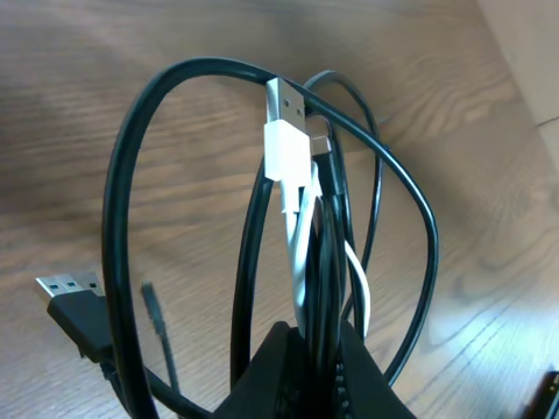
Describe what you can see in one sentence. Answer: A bundle of black and white cables, some with USB plugs, is held in a dark gripper above a brown surface that looks like wood.
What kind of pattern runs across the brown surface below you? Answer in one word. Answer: Woodgrain
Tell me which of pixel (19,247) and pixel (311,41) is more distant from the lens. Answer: pixel (311,41)
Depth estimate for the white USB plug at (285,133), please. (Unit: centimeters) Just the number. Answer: 10.0
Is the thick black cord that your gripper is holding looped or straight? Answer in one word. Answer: Looped
